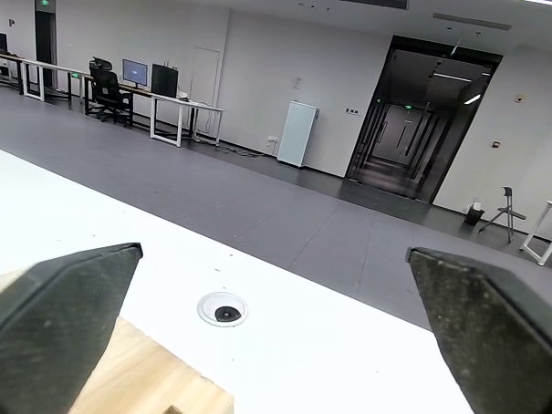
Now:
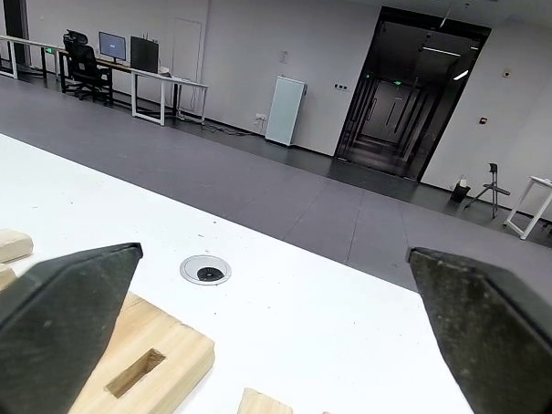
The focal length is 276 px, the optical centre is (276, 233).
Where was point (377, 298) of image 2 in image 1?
[398, 343]
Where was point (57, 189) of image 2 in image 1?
[80, 220]
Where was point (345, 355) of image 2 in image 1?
[368, 410]
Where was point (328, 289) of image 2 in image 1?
[346, 332]
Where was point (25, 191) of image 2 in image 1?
[49, 223]
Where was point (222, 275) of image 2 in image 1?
[239, 315]
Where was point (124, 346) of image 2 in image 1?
[144, 403]
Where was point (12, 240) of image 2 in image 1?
hidden
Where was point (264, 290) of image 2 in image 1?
[281, 332]
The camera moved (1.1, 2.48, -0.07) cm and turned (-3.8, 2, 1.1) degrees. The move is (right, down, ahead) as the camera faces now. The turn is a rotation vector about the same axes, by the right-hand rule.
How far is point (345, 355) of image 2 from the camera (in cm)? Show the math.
In image 1: (368, 410)
Lens distortion: small
Without the rotation = (368, 410) rotated by (3.8, -2, -1.1) degrees = (357, 382)
Shift in y = 382 - 355 = 27 px
Pixels from centre = 382 - 233 = 149 px
Depth = (focal length * move down - pixels from centre * move ahead) / shift = (276 * 2.48 - 149 * (-0.07)) / 27 = (684.48 - (-10.43)) / 27 = 694.91 / 27 = 25.7 cm
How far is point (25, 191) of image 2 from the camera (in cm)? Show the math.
In image 1: (49, 223)
Lens distortion: small
Without the rotation = (49, 223) rotated by (3.8, -2, -1.1) degrees = (31, 209)
Shift in y = 209 - 191 = 18 px
Pixels from centre = 209 - 233 = -24 px
Depth = (focal length * move down - pixels from centre * move ahead) / shift = (276 * 2.48 - (-24) * (-0.07)) / 18 = (684.48 - 1.68) / 18 = 682.8 / 18 = 37.9 cm
